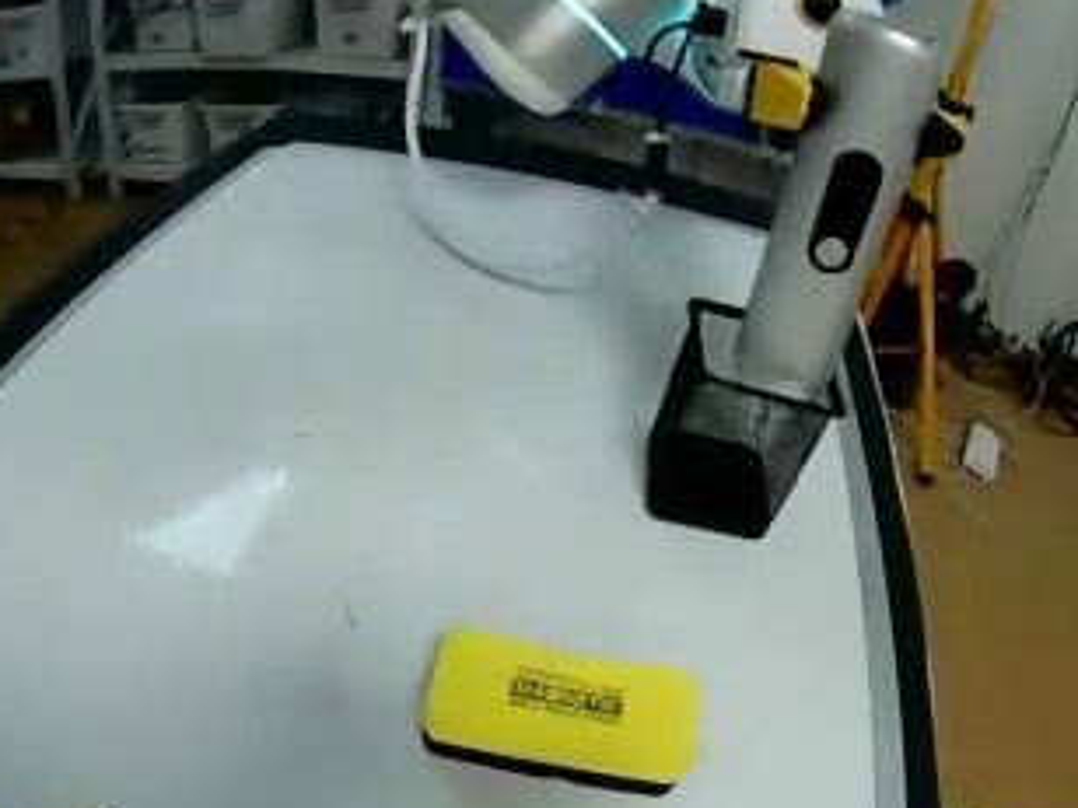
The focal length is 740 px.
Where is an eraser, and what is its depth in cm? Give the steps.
Location: (561, 715)
Endpoints: (429, 686), (697, 736)
Size in the image = √((697 - 429)² + (736 - 686)²) = 273 px
Actual size ≈ 11.0 cm
Depth = focal length × actual size / size in the image = 740 × 11.0 / 273 = 29.8 cm
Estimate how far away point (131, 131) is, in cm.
198.6
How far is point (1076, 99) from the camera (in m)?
1.639
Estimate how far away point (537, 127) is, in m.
1.860
